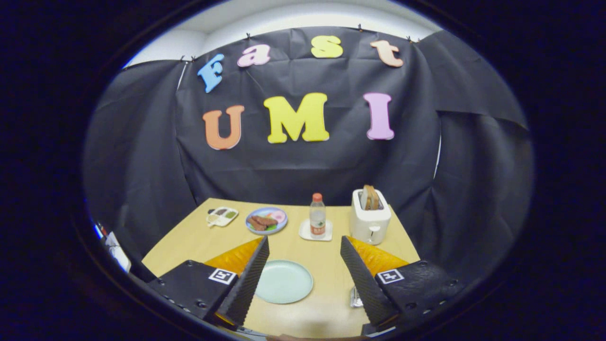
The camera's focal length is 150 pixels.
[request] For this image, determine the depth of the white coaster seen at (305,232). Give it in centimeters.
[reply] 61.8 centimeters.
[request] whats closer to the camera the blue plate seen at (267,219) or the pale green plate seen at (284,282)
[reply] The pale green plate.
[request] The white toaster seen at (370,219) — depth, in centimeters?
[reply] 44.6 centimeters.
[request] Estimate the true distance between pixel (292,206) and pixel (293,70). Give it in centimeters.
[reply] 93.7 centimeters.
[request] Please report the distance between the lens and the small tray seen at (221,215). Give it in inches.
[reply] 27.8 inches.
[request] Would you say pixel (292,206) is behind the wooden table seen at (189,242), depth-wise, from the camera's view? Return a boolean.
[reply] True
